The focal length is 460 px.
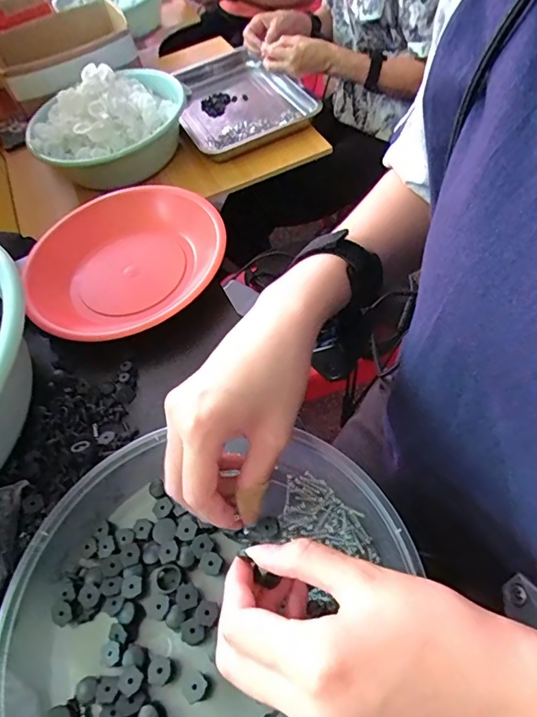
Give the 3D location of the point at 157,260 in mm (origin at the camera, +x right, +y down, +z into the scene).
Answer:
(-111, -98, 461)

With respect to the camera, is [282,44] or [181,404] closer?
[181,404]

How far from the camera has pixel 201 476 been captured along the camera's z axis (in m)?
0.243

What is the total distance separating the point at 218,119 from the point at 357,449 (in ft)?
2.833

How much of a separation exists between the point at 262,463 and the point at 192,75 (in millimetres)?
1160

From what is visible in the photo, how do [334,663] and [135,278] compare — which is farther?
[135,278]

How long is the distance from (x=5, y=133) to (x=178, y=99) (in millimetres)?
574

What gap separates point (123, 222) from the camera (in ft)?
1.629

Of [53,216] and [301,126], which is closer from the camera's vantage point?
[301,126]

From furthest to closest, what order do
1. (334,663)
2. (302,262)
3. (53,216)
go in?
(53,216)
(302,262)
(334,663)

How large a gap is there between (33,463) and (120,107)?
776 mm

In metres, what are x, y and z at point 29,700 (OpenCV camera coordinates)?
(-0.138, 0.197, 0.267)

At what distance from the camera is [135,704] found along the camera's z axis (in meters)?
0.252

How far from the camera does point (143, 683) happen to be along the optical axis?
259mm

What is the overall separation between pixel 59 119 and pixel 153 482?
848 mm

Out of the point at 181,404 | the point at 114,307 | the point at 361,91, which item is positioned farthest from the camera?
the point at 361,91

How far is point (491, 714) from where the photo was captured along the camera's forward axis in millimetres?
173

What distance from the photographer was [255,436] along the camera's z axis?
0.845ft

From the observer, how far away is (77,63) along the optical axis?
3.323 feet

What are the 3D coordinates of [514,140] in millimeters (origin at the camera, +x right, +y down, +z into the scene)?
(96, -86, 182)

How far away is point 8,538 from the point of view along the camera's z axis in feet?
1.036

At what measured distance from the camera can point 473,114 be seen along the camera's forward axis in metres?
0.216

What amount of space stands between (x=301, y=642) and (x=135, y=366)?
0.276 meters
